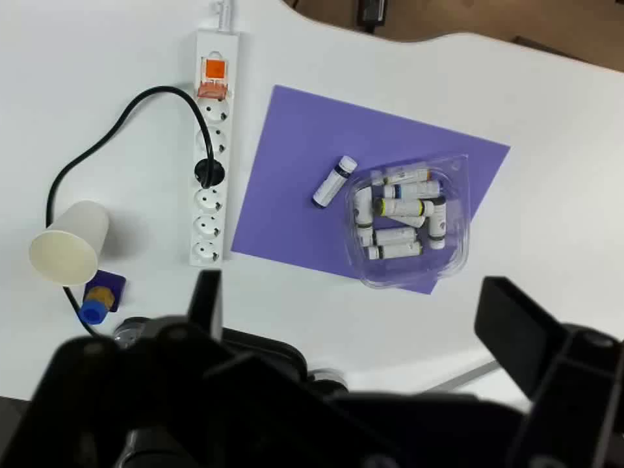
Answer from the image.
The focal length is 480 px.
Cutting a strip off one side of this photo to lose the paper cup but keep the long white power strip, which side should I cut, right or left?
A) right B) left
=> B
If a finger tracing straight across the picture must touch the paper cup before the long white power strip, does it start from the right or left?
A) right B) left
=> B
